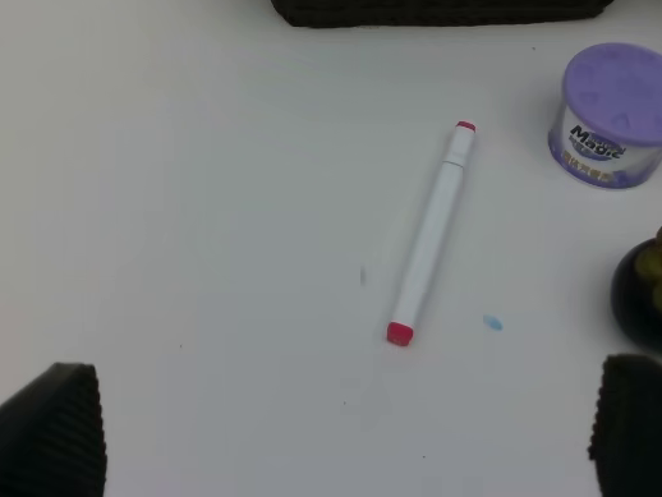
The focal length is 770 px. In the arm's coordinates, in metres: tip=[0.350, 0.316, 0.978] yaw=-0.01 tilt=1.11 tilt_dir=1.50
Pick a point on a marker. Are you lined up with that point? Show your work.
Marker: at (432, 233)
Where the gripper would land if it went straight down: below the picture
Error right in the picture ~ 0.108 m
Error up in the picture ~ 0.273 m
Picture right, in the arm's axes = (cos(yaw), sin(yaw)) = (cos(-0.01), sin(-0.01)) = (1.000, -0.010)
Picture up, in the arm's axes = (-sin(yaw), cos(yaw)) = (0.010, 1.000)
Move = error right * picture right + error up * picture up = 0.108 * (1.000, -0.010) + 0.273 * (0.010, 1.000) = (0.111, 0.272) m
New position = tip + move = (0.350, 0.316) + (0.111, 0.272) = (0.461, 0.588) m
Length of the move = sqrt(0.111**2 + 0.272**2) = 0.294 m
Lined up (within 0.02 m)? 0.294 >= 0.02, so no
